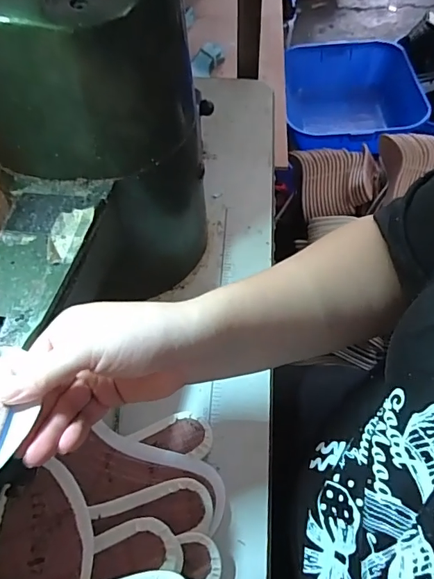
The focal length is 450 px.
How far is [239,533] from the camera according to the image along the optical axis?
1.312ft

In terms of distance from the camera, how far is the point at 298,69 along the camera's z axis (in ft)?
5.873

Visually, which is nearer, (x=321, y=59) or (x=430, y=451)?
(x=430, y=451)

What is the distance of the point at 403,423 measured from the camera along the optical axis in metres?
0.240

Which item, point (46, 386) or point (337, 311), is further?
point (337, 311)

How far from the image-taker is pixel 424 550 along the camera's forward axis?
186mm

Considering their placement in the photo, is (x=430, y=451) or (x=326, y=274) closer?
(x=430, y=451)

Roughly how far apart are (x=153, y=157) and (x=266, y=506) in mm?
340

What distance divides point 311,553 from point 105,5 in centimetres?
41.9

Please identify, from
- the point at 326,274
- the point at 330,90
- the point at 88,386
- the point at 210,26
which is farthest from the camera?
the point at 330,90

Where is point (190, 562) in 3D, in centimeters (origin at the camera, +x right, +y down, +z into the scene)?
(-2.2, 22.7, 36.3)

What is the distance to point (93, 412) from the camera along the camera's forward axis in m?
0.302

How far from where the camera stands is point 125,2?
0.317m

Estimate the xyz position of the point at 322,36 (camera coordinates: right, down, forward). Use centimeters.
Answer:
(50.3, -119.9, 216.8)

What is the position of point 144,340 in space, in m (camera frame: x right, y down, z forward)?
(-0.044, 0.032, 0.273)

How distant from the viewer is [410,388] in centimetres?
23.9

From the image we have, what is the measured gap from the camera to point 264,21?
1.310 meters

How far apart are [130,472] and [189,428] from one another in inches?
2.84

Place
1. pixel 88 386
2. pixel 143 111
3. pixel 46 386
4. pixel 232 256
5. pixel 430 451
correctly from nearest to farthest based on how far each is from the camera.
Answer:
pixel 430 451, pixel 46 386, pixel 88 386, pixel 143 111, pixel 232 256

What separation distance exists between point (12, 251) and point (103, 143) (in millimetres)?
113

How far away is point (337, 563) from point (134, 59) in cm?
39.9

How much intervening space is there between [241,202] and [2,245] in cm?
35.9

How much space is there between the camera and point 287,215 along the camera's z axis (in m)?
1.295
